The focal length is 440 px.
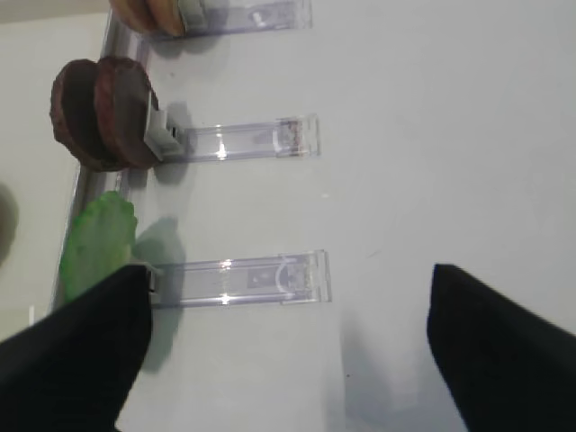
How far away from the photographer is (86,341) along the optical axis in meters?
0.087

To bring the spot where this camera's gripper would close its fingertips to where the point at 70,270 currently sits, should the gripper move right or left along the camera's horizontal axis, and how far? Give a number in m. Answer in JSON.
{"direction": "left", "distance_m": 0.124}

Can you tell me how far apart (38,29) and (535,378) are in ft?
1.821

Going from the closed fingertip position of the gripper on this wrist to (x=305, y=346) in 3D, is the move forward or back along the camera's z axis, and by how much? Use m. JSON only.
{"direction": "forward", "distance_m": 0.193}

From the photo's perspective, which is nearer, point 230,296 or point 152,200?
point 230,296

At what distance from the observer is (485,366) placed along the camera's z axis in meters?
0.092

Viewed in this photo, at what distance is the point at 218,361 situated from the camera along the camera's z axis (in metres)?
0.318

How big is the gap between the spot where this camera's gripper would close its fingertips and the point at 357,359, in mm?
210

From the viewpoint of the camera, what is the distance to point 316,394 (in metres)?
0.302

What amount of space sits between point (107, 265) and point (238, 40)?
0.869ft

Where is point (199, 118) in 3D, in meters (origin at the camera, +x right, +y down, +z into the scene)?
(-0.084, -0.078, 0.407)

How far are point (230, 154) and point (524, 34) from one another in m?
0.292

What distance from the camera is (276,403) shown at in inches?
11.93

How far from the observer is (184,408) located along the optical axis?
308 mm

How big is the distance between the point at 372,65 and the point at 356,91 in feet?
0.108

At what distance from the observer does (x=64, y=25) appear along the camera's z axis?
476 mm

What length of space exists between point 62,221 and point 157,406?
174 mm

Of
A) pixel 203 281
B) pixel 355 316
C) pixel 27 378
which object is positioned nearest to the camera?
pixel 27 378

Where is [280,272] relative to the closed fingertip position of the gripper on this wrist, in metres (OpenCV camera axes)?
(-0.007, 0.029, 0.217)

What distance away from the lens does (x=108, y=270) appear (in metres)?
0.287

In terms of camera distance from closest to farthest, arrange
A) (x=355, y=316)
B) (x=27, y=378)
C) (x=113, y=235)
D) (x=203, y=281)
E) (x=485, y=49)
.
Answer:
(x=27, y=378), (x=113, y=235), (x=355, y=316), (x=203, y=281), (x=485, y=49)

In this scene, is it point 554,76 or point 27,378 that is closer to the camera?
point 27,378

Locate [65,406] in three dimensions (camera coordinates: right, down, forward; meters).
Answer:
(-0.040, 0.036, 0.079)

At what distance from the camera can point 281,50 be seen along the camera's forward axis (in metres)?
0.431

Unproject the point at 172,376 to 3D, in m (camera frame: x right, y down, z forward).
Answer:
(-0.085, 0.125, 0.317)

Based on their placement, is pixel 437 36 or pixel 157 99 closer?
pixel 157 99

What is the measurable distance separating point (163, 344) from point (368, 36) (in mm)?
331
